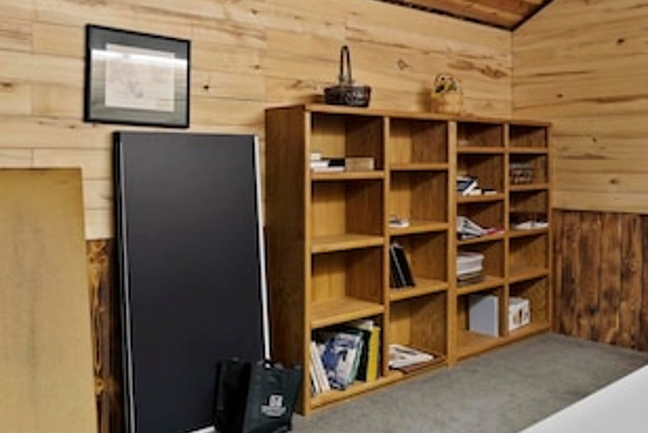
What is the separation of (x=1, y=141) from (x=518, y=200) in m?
3.62

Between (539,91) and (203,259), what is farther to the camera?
(539,91)

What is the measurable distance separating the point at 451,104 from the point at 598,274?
1.59m

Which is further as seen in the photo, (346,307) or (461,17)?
(461,17)

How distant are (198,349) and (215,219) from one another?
1.87 feet

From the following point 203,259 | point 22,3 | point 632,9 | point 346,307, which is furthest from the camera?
point 632,9

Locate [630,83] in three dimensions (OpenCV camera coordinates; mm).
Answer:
(1878, -848, 4569)

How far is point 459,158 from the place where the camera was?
15.3 ft

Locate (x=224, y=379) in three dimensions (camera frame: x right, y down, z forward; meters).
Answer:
(-0.44, 0.70, 3.02)

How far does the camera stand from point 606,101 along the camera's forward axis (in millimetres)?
4676

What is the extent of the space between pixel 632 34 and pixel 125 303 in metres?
3.57

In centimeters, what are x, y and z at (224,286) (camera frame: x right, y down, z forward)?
(-46, 31, 308)

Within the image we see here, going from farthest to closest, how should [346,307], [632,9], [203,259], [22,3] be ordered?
[632,9] → [346,307] → [203,259] → [22,3]

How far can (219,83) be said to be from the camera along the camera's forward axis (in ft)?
10.5

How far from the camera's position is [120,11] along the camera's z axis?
2804mm

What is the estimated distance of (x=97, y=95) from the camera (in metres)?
2.73

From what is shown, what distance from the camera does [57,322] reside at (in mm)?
2548

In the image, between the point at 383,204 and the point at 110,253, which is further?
the point at 383,204

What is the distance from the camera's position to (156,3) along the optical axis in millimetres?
2926

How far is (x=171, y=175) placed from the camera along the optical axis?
2.92 meters

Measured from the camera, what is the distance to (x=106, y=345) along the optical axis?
282 cm

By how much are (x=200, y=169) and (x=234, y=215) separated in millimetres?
270

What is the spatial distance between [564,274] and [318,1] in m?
2.57
